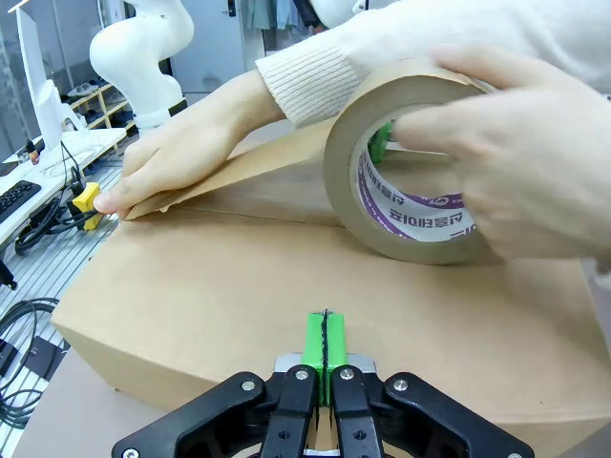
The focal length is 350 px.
The distance of the spot at pixel (535, 416) from the box at (221, 297) is about 172 mm.
The distance between the lens and the spot at pixel (43, 196) is 684 mm.
The estimated distance from the spot at pixel (129, 41) to the spot at pixel (108, 48) is 38 mm.
The 3D distance between the spot at pixel (74, 17) and the spot at pixel (43, 196) comes to 2760 mm.
Between the spot at pixel (129, 41) and the box at (221, 297), the one closer to the camera is the box at (221, 297).
